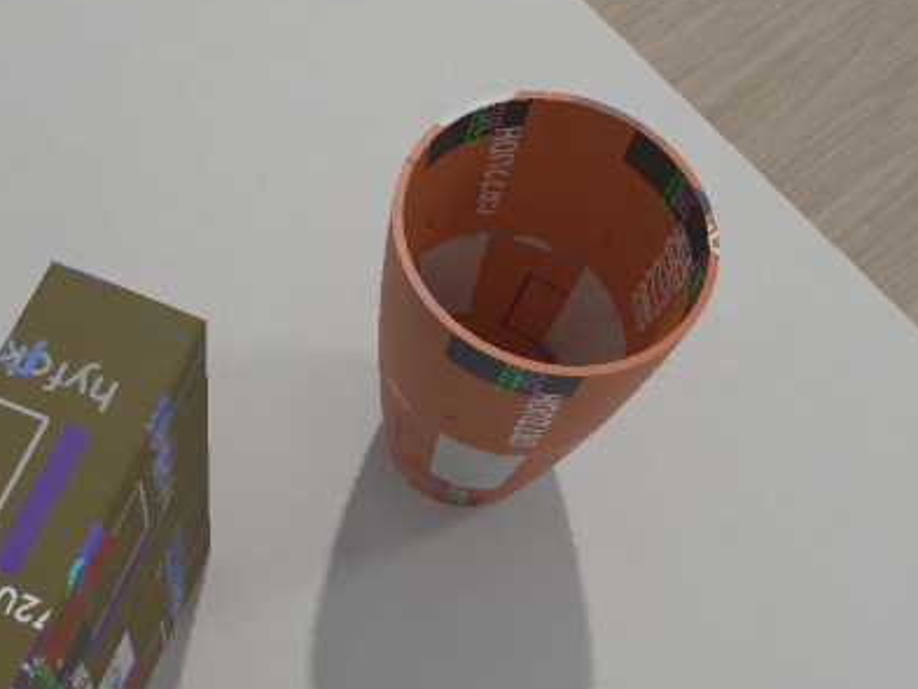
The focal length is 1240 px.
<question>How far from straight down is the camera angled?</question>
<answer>roughly 30 deg</answer>
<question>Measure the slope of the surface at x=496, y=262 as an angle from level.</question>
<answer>roughly 83 deg</answer>
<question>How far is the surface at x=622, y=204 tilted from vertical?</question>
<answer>roughly 3 deg</answer>
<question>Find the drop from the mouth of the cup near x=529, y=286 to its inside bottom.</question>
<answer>roughly 9.5 cm</answer>
